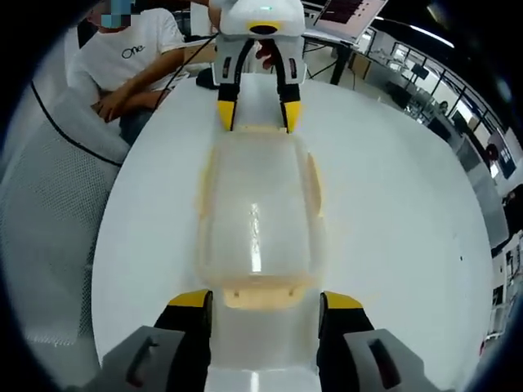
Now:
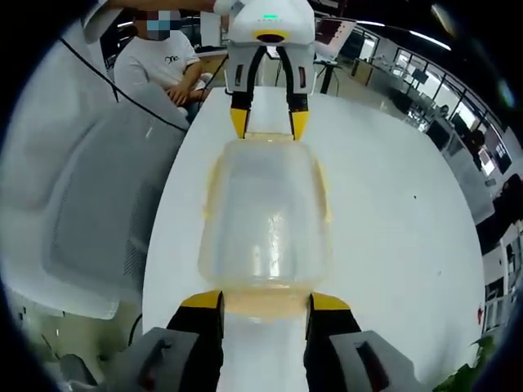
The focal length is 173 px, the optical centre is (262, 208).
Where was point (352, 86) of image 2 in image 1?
[349, 78]
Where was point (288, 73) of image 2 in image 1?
moved
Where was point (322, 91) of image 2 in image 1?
[332, 83]
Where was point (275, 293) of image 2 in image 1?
moved
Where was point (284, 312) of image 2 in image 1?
moved
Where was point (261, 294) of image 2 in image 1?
moved
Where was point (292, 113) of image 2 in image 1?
moved
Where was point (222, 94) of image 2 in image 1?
[191, 88]
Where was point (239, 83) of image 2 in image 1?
moved
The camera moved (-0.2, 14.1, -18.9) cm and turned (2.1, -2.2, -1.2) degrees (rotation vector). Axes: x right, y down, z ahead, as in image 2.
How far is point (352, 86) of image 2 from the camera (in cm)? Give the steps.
Same point in image 1: (349, 78)
Lens distortion: too large to triangulate
Depth ~ 289.8 cm
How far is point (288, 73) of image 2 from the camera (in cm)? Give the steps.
Same point in image 1: it moved, so can't triangulate
Depth ~ 14.6 cm
